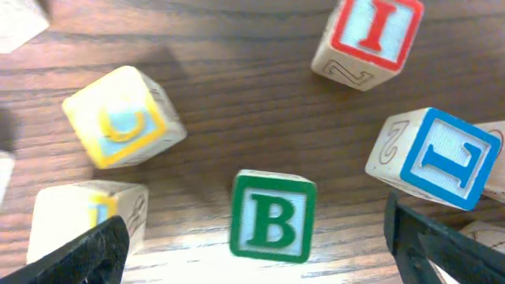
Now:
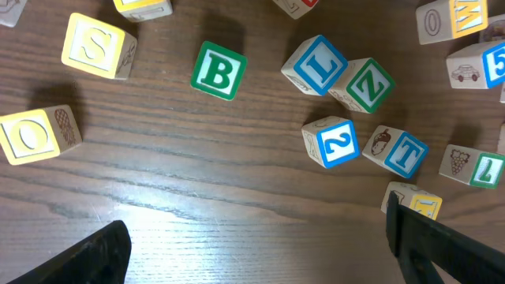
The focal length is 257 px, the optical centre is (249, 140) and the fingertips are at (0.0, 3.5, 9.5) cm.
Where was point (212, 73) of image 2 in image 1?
[263, 226]
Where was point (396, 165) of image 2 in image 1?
out of view
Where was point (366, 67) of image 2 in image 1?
out of view
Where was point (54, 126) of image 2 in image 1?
out of view
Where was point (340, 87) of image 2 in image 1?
[498, 181]
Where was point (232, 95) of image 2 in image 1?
[305, 255]
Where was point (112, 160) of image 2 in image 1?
out of view
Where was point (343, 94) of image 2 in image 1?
[502, 191]
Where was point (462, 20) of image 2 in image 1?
out of view
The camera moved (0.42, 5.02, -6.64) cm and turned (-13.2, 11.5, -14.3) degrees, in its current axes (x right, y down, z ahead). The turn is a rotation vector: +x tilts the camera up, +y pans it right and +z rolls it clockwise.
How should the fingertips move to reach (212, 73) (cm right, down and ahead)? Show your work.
Match in image 1: (263, 226)
Lens distortion: small
With the camera's turn undone = (263, 226) rotated by (13.2, -11.5, 14.3) degrees = (198, 160)
Parallax in y = 160 - 73 = 87 px
Pixels from centre = 160 - 140 = 20 px
Depth = (focal length × move down - pixels from centre × move ahead) / parallax = (257 × 5.02 - 20 × (-6.64)) / 87 = (1290.14 - (-132.8)) / 87 = 1422.94 / 87 = 16.4 cm
Right of the camera = (x - centre x) × depth / focal length = (212 - 249) × 16.4 / 257 = -2.4 cm
Down from the camera = (y - centre y) × depth / focal length = (73 - 140) × 16.4 / 257 = -4.3 cm
From the fingertips = (right, down, depth) - fingertips = (-2.4, -4.3, 16.4) - (0.0, 3.5, 9.5) = (-2.4, -7.8, 6.9) cm
Would closing now pinch that exact spot? no
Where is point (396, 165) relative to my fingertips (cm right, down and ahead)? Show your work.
Match in image 1: out of view, so can't triangulate
Estimated depth ≈ 20.0 cm
Right of the camera = (x - centre x) × depth / focal length = (396 - 249) × 20.0 / 257 = 11.4 cm
Down from the camera = (y - centre y) × depth / focal length = (165 - 140) × 20.0 / 257 = 1.9 cm
From the fingertips = (right, down, depth) - fingertips = (11.4, 1.9, 20.0) - (0.0, 3.5, 9.5) = (11.4, -1.6, 10.5) cm
Would closing now pinch that exact spot? no
